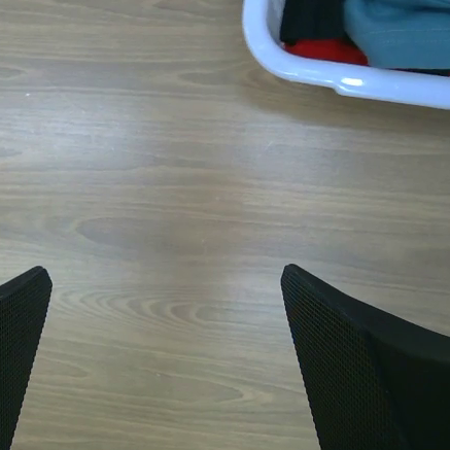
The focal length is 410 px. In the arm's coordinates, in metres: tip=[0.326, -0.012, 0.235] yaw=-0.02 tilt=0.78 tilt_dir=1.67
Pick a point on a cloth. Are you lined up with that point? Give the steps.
Cloth: pixel (410, 20)
Going straight down, the gripper lands at: (201, 218)
Offset right in the image ≈ 0.125 m
Offset up in the image ≈ 0.122 m
Image right, in the arm's axes = (cos(yaw), sin(yaw)) = (cos(-0.02), sin(-0.02)) = (1.000, -0.020)
Image up, in the arm's axes = (-sin(yaw), cos(yaw)) = (0.020, 1.000)
Move = offset right × image right + offset up × image up = 0.125 × (1.000, -0.020) + 0.122 × (0.020, 1.000) = (0.127, 0.119) m
Target = tip + move = (0.326, -0.012) + (0.127, 0.119) = (0.453, 0.107) m
Length of the move = √(0.127² + 0.119²) = 0.174 m
Lined up (within 0.02 m)? 0.174 ≥ 0.02, so no
